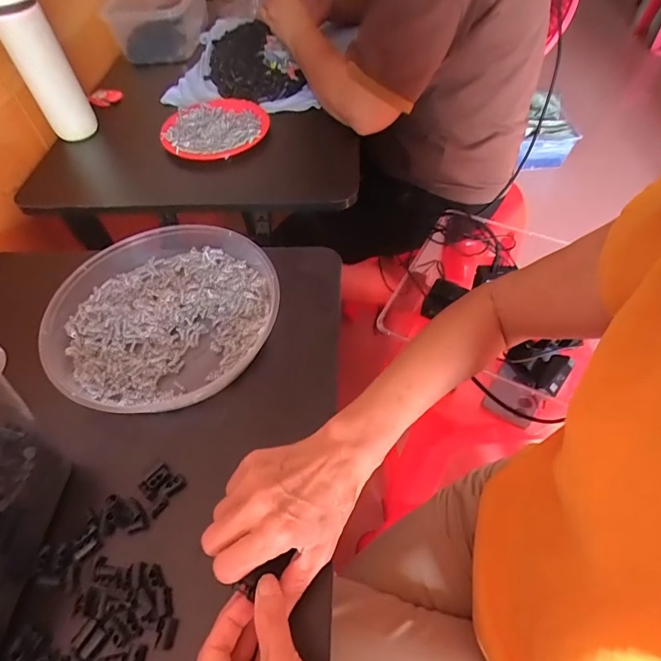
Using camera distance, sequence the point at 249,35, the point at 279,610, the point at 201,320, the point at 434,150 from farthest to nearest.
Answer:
the point at 249,35, the point at 434,150, the point at 201,320, the point at 279,610

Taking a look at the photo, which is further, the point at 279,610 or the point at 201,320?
the point at 201,320

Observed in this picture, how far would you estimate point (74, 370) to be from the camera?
0.430m

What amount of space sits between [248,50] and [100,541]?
90.7 centimetres

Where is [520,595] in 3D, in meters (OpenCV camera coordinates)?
(0.156, 0.217, 0.355)

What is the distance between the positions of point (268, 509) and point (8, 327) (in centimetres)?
50.3

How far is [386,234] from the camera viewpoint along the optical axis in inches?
31.21

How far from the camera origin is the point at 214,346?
17.49 inches

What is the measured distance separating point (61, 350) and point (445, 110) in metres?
0.678

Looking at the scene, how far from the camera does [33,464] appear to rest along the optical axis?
326mm

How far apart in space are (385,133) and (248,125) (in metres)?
0.216

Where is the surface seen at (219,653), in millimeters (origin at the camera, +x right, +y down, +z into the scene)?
(-66, 192, 256)

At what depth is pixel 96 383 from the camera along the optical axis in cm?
42.2

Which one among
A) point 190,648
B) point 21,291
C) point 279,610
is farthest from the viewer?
point 21,291

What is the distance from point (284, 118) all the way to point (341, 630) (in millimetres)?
688

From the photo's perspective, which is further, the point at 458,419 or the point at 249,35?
the point at 249,35

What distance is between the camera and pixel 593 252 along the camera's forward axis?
0.300m

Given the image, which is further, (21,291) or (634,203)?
(21,291)

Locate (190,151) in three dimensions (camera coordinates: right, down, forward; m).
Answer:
(-0.210, -0.269, 0.649)

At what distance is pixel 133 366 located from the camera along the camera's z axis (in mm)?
431

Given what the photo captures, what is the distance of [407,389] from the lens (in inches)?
13.56

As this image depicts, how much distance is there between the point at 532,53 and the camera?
696mm

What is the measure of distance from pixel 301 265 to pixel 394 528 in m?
0.330
